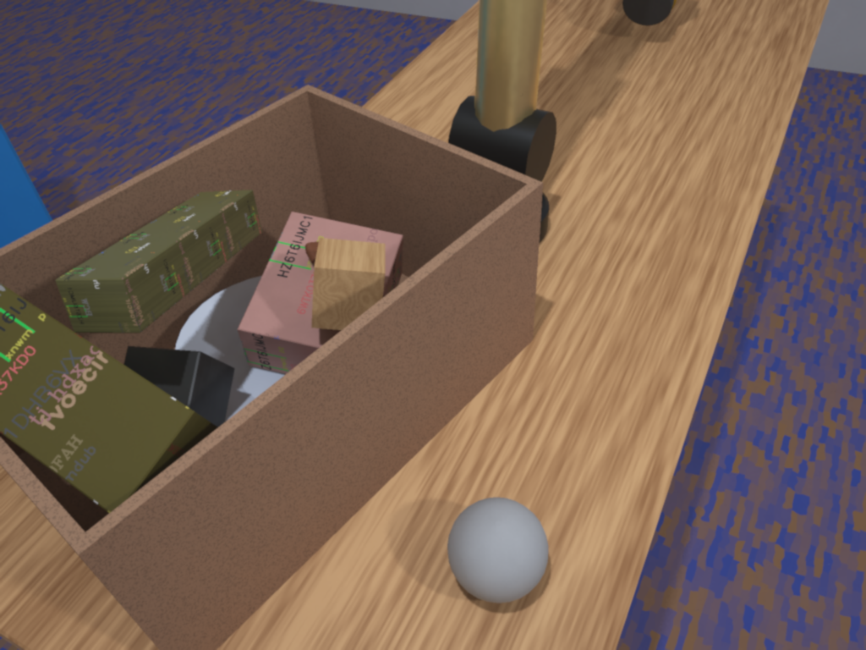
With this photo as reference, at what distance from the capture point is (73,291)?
1.413ft

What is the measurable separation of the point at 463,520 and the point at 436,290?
15.2cm

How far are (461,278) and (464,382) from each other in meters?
0.112

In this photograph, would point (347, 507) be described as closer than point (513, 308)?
Yes

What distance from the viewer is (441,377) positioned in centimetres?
54.9

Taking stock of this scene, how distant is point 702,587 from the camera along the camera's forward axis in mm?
1448

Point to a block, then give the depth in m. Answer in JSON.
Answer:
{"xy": [346, 281], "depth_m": 0.515}

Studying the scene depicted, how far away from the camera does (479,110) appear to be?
2.168ft

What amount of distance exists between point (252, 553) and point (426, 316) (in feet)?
0.621

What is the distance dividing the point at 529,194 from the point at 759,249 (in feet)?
6.119

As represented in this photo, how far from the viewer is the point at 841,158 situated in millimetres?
2454

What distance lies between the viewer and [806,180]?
7.799 ft

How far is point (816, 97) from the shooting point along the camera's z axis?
274.0cm

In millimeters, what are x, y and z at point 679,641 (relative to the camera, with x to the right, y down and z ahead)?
(470, 602, 1378)

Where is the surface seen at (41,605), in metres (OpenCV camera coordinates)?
(-0.273, 0.196, 0.504)

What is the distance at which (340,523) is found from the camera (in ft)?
1.737

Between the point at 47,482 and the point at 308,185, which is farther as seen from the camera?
the point at 308,185

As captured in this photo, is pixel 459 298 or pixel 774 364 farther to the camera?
pixel 774 364
